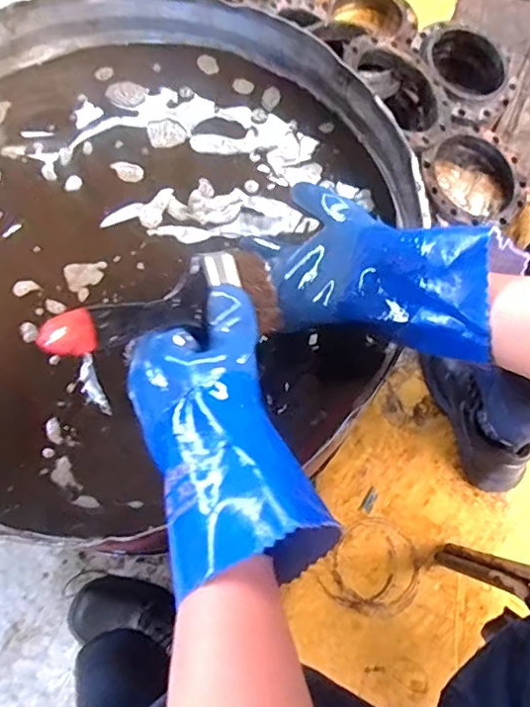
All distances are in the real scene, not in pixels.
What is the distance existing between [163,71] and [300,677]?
0.63 metres

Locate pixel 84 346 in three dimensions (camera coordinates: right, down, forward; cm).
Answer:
(-10.4, -0.4, 32.8)

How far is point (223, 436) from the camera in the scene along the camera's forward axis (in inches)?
12.62

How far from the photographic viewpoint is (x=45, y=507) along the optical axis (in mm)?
496

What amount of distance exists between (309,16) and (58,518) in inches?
37.71

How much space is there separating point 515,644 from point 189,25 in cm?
67.6

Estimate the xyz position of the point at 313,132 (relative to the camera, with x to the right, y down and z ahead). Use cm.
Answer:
(5.3, -23.8, 61.5)

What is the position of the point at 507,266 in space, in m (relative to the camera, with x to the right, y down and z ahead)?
(0.180, -0.064, 0.415)

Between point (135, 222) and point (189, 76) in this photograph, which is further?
point (189, 76)

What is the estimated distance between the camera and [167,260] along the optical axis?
574 mm

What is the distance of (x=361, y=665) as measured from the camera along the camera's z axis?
737mm

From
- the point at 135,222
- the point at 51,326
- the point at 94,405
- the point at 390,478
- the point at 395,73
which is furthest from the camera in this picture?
the point at 395,73

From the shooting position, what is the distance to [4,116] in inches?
25.10

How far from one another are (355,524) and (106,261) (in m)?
0.49

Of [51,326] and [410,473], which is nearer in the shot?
[51,326]

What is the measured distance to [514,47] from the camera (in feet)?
3.57

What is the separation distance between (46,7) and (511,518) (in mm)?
867

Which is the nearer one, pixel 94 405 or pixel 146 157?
pixel 94 405

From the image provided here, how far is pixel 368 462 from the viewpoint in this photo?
83.3cm

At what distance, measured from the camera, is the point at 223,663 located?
0.26 m

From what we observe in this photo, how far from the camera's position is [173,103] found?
638mm

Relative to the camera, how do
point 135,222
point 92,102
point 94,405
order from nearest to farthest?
point 94,405 < point 135,222 < point 92,102

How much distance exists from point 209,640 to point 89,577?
54.7 cm
